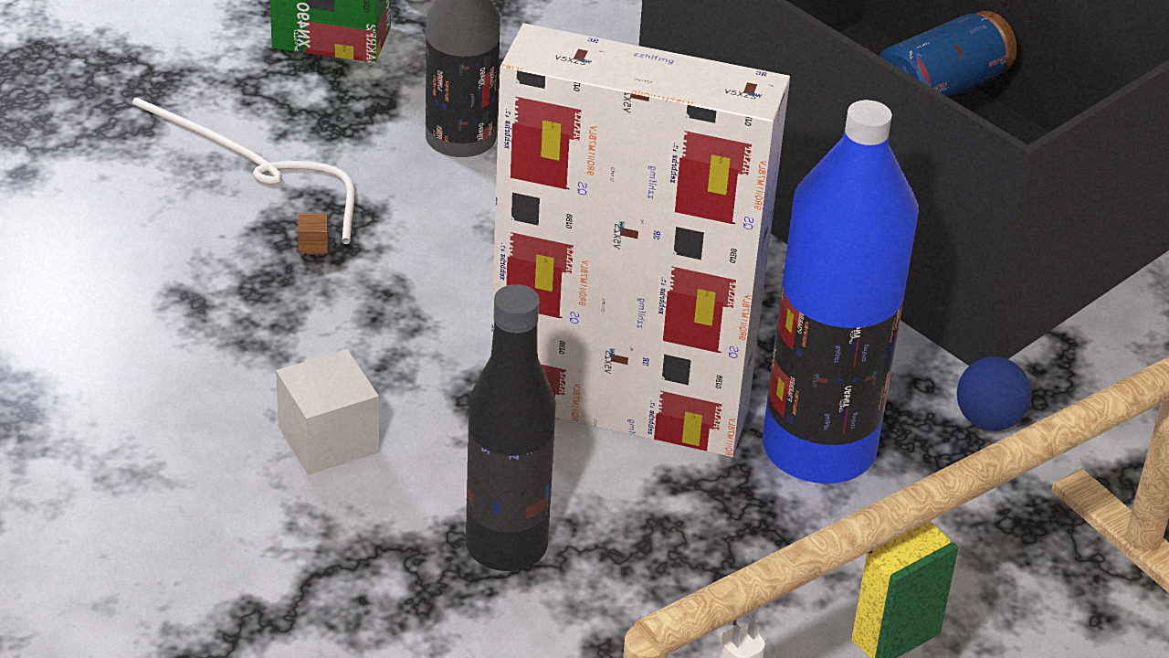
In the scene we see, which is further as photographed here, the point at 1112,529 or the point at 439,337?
the point at 439,337

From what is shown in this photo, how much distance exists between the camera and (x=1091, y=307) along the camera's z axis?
2.065 meters

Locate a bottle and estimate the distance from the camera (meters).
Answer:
(840, 305), 1.780 meters

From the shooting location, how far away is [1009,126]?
88.31 inches

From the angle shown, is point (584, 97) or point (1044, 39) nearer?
point (584, 97)

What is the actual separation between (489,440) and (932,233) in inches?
17.21

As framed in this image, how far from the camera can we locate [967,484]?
162.8 centimetres

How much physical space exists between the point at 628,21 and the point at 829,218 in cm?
64.8

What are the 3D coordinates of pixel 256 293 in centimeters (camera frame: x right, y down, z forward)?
(-26.3, -2.8, 202.7)

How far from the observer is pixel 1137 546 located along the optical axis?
1840 millimetres

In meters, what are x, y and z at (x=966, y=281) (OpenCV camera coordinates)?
(0.297, -0.037, 1.961)

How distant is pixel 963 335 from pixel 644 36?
0.379m

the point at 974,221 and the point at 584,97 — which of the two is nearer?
the point at 584,97

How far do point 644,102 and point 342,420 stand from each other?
339 millimetres

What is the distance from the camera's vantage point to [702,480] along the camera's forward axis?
6.203 feet

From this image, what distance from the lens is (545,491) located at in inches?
70.00

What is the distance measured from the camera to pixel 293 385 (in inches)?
73.34

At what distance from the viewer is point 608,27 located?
7.658 feet
